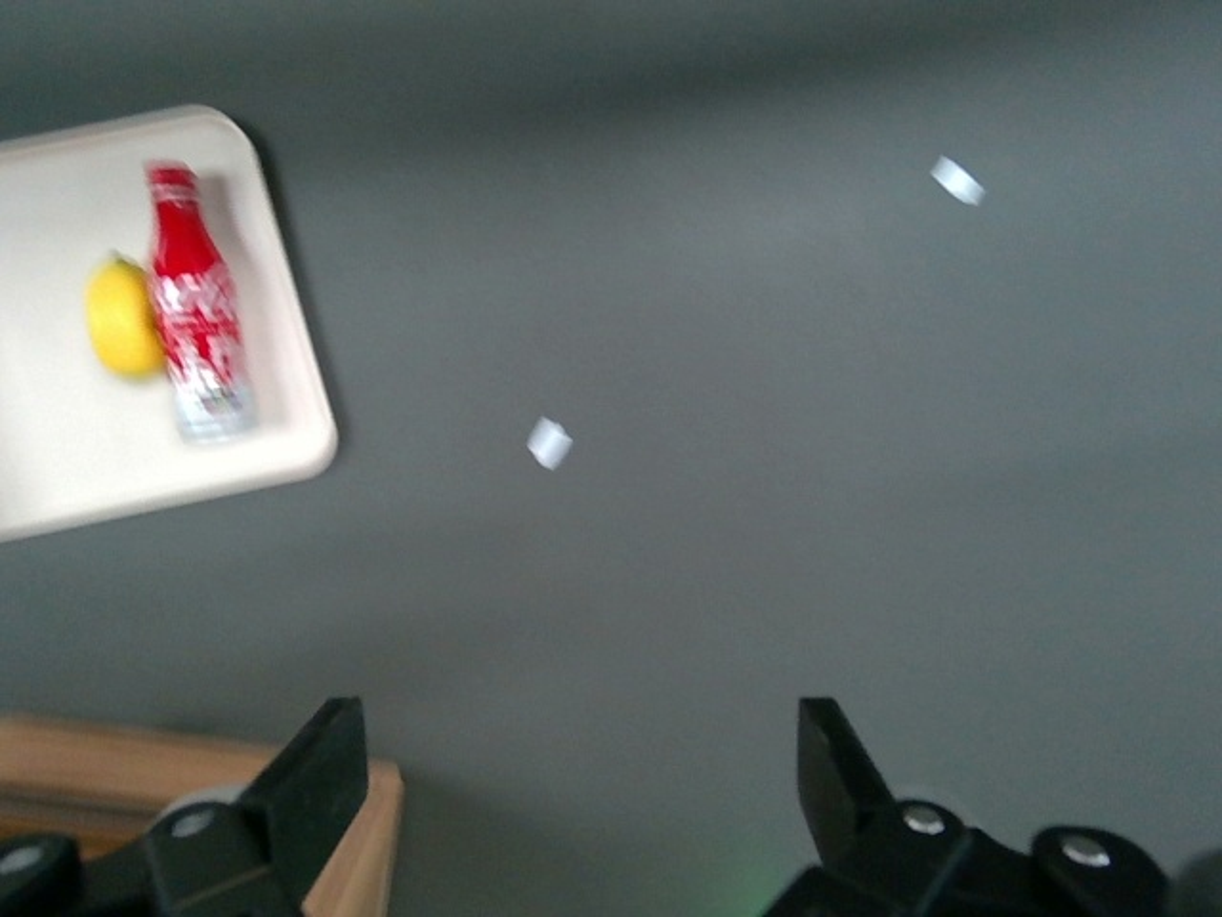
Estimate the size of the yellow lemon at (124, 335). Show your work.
Physical span ≈ 7.8 cm
Edges: (108, 262), (133, 376)
Span in pixels = √((133 - 108)² + (376 - 262)²) = 117 px
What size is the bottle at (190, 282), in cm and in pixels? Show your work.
Physical span ≈ 19.7 cm
Edges: (171, 163), (217, 438)
Span in pixels = √((217 - 171)² + (438 - 163)²) = 279 px
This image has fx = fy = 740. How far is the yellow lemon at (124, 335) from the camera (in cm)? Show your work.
Distance = focal length × physical span / span in pixels = 740 × 7.8 / 117 = 49.3 cm
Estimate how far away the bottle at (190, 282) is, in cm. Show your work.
Distance = focal length × physical span / span in pixels = 740 × 19.7 / 279 = 52.3 cm
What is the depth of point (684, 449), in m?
0.594
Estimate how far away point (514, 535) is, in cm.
60.0
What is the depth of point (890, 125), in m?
0.554
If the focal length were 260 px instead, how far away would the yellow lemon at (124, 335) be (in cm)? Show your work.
Distance = focal length × physical span / span in pixels = 260 × 7.8 / 117 = 17.3 cm
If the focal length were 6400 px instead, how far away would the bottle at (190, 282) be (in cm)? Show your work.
Distance = focal length × physical span / span in pixels = 6400 × 19.7 / 279 = 451.9 cm
